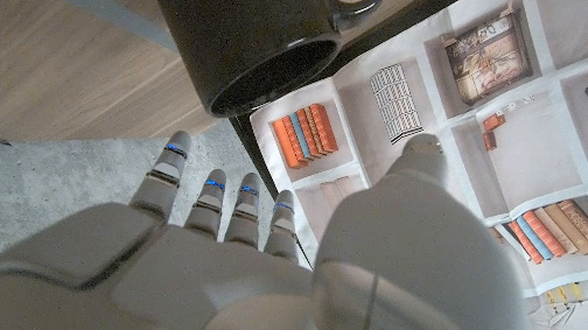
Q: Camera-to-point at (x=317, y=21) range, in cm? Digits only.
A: 13.4
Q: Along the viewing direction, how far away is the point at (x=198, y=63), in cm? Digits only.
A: 13.7
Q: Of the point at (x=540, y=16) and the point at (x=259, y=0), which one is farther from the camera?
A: point at (x=540, y=16)
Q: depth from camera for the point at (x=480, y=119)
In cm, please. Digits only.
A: 51.4
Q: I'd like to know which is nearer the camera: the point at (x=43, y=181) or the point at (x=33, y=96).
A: point at (x=33, y=96)
